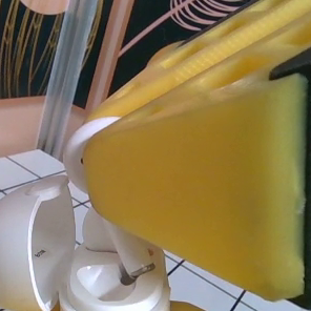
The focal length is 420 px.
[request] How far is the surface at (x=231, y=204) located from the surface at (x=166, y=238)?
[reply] Roughly 1.4cm.
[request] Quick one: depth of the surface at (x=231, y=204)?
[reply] Its depth is about 6.1cm.
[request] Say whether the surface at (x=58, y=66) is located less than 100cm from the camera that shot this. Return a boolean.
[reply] true
